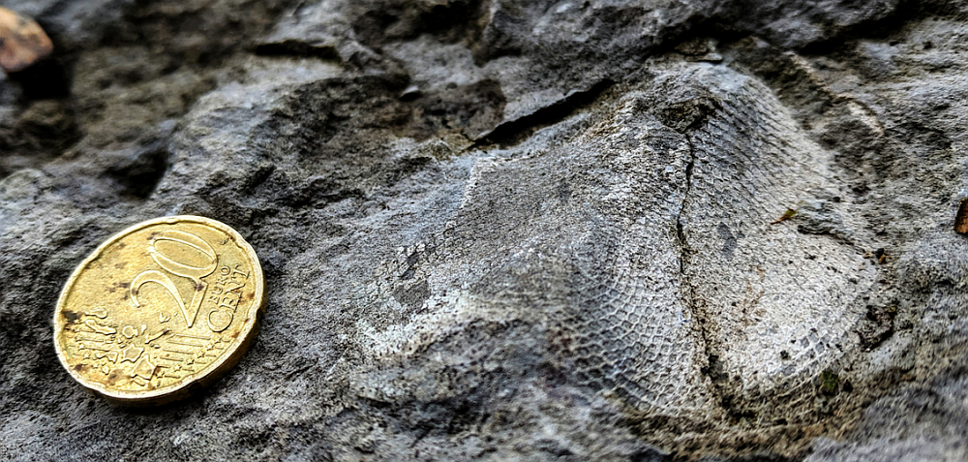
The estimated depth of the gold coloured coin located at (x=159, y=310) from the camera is 8.1 cm.
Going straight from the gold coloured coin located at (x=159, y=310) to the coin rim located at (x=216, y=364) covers 1.0 cm.
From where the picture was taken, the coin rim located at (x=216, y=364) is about 7.7 cm away.
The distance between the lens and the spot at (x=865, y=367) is 7.1 cm.
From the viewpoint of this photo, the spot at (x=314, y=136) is 9.4 cm away.
